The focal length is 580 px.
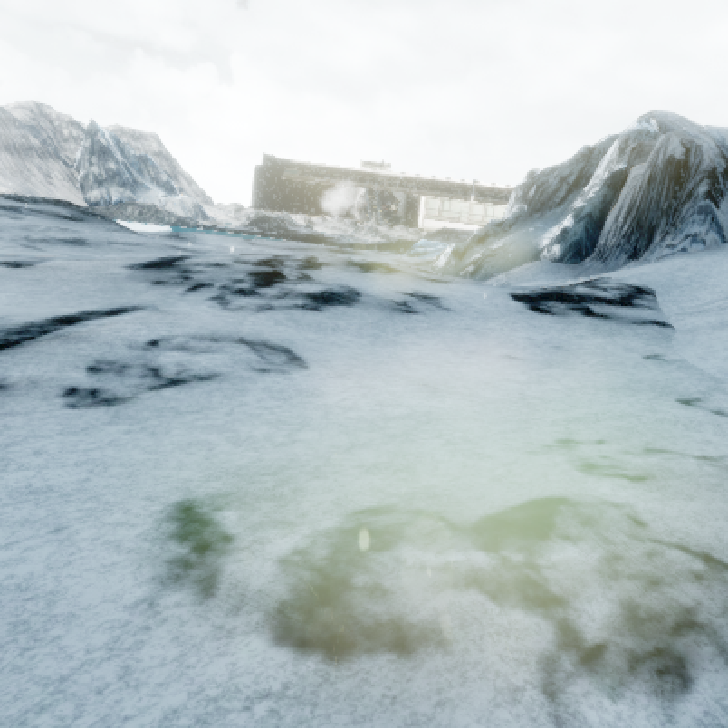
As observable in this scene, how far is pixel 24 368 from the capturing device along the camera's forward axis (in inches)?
111

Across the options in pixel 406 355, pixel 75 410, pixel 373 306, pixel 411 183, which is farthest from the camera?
pixel 411 183

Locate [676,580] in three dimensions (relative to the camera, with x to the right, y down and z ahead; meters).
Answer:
(0.78, 0.53, 1.40)

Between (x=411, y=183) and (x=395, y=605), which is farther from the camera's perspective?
(x=411, y=183)

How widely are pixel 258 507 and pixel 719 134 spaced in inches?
418

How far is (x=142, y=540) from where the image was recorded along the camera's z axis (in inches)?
61.8

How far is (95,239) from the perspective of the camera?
35.5ft

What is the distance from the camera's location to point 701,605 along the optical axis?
1319 mm

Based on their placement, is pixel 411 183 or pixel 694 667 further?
pixel 411 183

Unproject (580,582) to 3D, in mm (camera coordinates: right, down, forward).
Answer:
(520, 511, 1371)

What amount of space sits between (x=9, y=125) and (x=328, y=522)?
38677mm

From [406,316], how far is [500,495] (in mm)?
3383

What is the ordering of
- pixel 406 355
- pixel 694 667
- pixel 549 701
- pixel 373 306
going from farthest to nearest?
pixel 373 306, pixel 406 355, pixel 694 667, pixel 549 701

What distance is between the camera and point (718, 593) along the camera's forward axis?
1.36 metres

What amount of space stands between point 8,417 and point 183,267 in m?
4.02

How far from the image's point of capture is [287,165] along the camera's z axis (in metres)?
49.7

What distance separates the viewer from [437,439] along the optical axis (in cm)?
233

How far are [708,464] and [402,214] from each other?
151 feet

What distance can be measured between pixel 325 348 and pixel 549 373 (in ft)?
4.79

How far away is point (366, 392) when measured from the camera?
292 cm

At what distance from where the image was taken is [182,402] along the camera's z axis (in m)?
2.56

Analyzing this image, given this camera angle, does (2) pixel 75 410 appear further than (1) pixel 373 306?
No

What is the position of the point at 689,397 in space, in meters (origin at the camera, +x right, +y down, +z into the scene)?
(1.91, 0.19, 3.21)
